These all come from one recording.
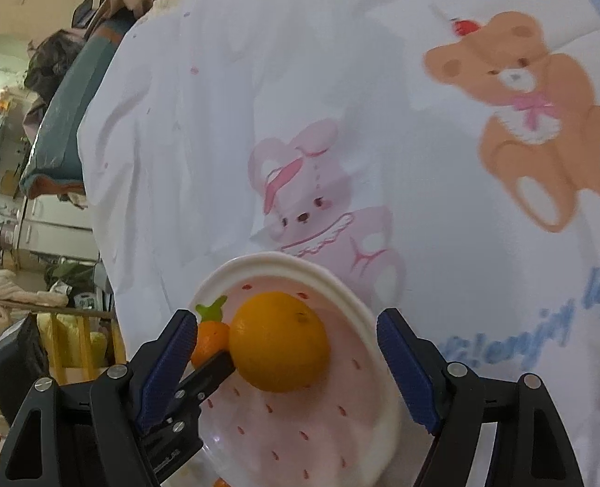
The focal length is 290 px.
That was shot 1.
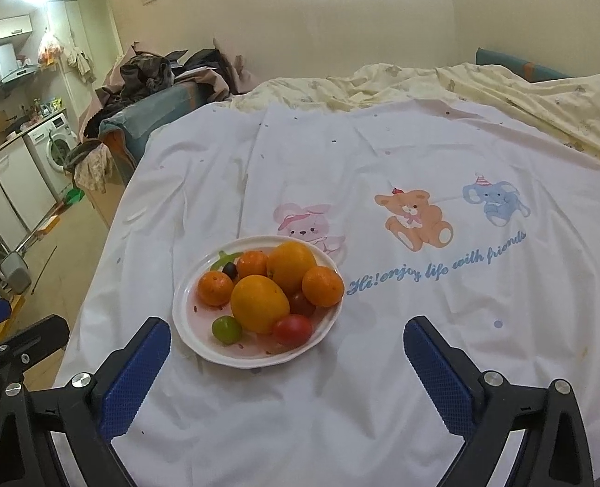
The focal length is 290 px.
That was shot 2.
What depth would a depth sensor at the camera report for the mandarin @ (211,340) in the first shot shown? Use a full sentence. Relative to the camera, the mandarin @ (211,340) in the first shot shown sits at a depth of 17.3cm.
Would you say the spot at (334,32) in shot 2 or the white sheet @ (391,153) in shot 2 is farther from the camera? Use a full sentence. Of the two, the spot at (334,32) in shot 2 and the white sheet @ (391,153) in shot 2, the farther is the spot at (334,32) in shot 2.
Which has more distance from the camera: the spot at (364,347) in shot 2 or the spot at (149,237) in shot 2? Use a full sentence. Comparing the spot at (364,347) in shot 2 and the spot at (149,237) in shot 2, the more distant object is the spot at (149,237) in shot 2.
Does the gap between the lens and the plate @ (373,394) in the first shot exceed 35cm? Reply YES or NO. NO
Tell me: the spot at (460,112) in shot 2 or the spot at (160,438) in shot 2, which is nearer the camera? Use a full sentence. Between the spot at (460,112) in shot 2 and the spot at (160,438) in shot 2, the one that comes first in depth is the spot at (160,438) in shot 2.
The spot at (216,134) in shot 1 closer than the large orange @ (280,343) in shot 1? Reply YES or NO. NO
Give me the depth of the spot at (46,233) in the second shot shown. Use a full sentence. The range from the camera to the spot at (46,233) in the second shot shown is 163.5cm.
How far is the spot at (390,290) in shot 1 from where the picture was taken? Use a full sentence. The estimated depth of the spot at (390,290) in shot 1 from the camera is 14.8cm.
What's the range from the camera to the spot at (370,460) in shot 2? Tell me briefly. The spot at (370,460) in shot 2 sits 17.0cm from the camera.
